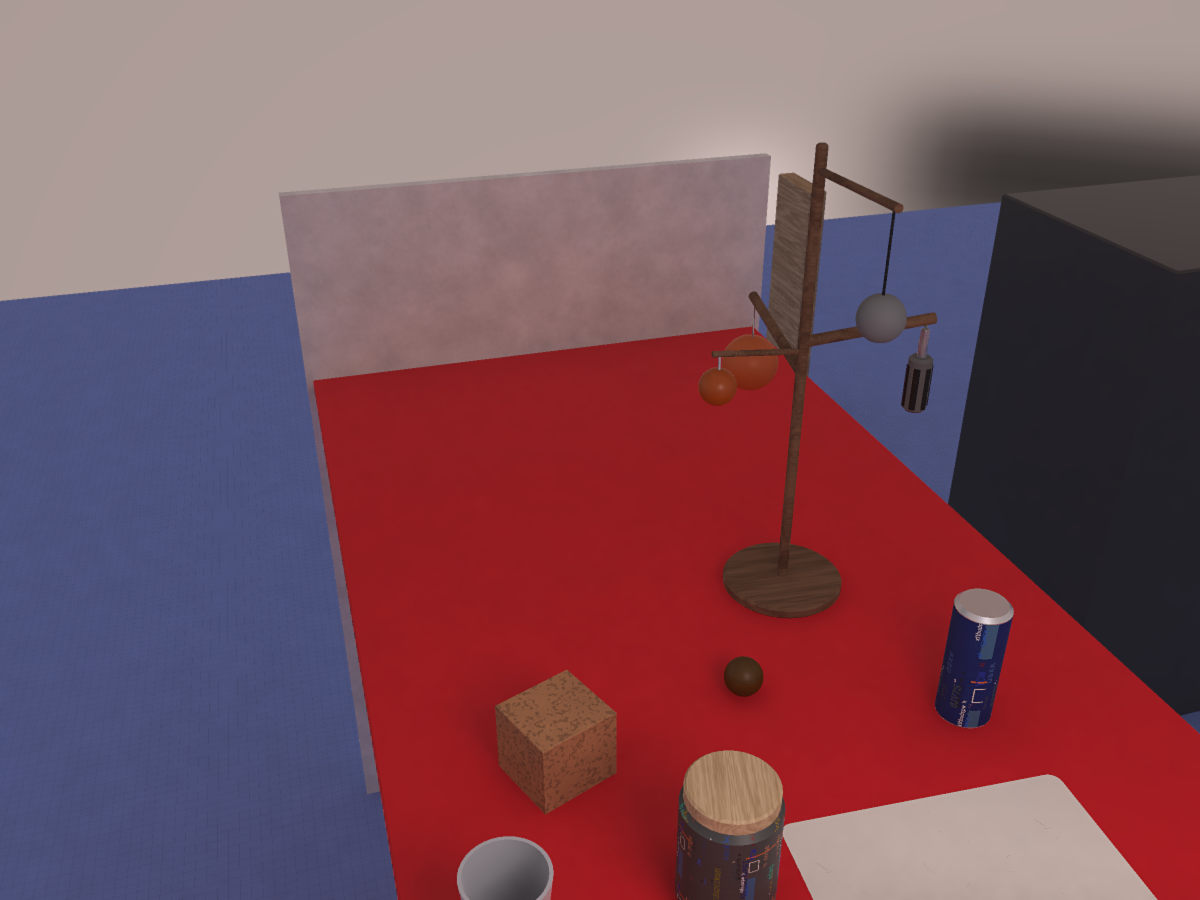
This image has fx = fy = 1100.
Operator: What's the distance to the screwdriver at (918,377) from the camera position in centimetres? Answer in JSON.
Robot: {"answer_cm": 115.3}
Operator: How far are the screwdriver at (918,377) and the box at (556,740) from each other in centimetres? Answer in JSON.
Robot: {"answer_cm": 53.8}
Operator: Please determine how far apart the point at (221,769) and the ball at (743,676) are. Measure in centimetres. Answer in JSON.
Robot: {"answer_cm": 155.8}
